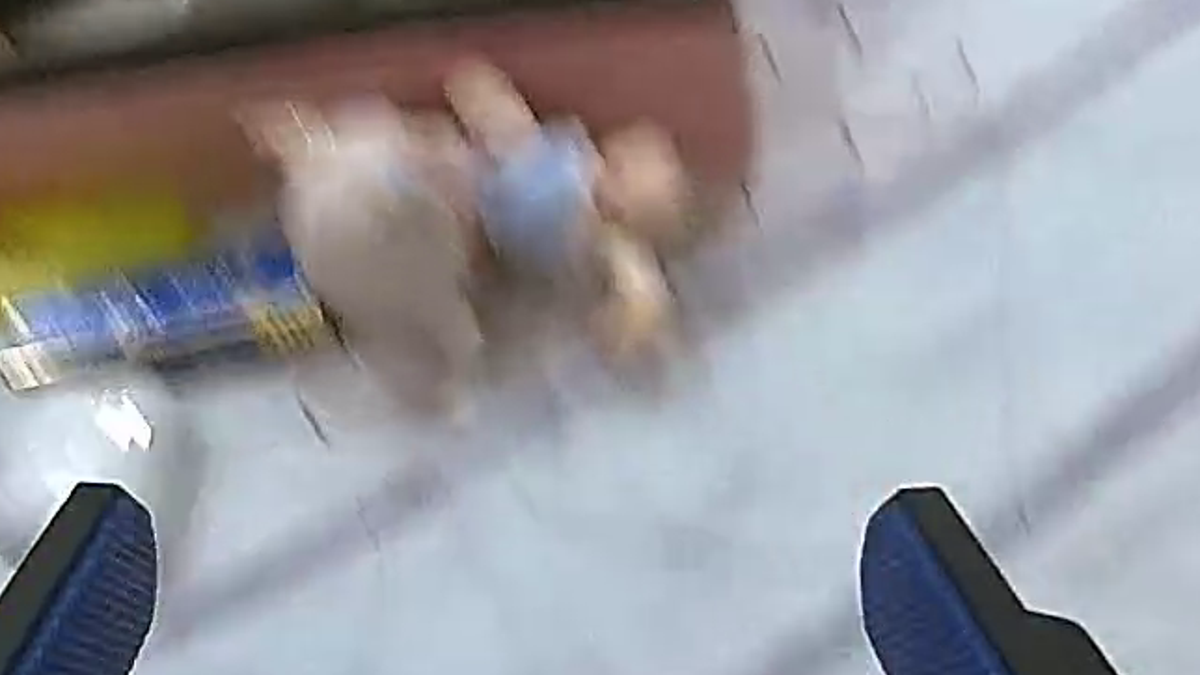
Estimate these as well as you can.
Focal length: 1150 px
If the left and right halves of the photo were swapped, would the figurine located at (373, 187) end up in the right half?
yes
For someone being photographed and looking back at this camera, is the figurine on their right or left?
right
